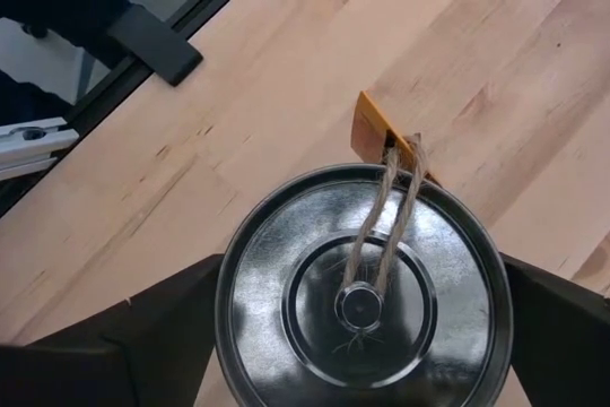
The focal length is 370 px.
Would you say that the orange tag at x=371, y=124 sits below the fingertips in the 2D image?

No.

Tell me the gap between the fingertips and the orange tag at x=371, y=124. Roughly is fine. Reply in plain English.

Around 0.05 m, I'd say.

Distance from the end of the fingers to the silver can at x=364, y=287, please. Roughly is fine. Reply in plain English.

The gap is 0.02 m.

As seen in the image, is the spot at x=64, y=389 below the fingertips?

Yes.

